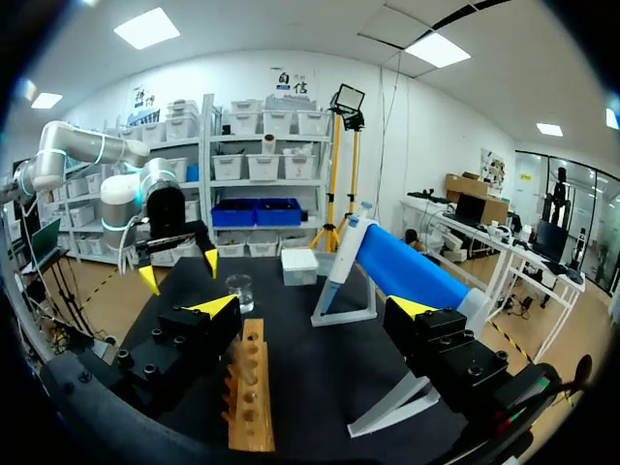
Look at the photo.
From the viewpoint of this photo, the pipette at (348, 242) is 32 cm away.
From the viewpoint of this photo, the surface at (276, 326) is 43 cm away.
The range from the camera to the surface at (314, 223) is 204 cm.
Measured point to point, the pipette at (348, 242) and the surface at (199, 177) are 179 cm apart.
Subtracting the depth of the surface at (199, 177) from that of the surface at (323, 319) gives -118 cm.
